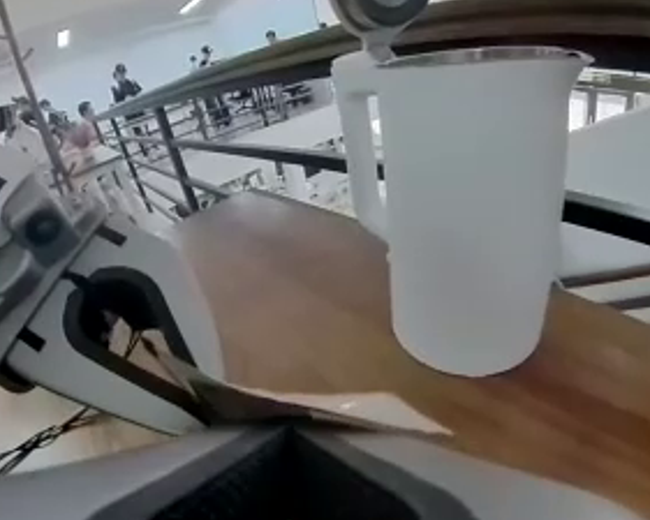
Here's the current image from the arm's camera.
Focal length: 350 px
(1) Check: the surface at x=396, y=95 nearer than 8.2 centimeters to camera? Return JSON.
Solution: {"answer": false}
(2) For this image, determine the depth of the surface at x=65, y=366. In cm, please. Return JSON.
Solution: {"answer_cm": 12.7}
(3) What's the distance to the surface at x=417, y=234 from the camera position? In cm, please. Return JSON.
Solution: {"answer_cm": 23.8}
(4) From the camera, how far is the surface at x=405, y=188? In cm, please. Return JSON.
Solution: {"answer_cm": 22.5}
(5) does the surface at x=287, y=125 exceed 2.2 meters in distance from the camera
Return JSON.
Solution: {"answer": true}
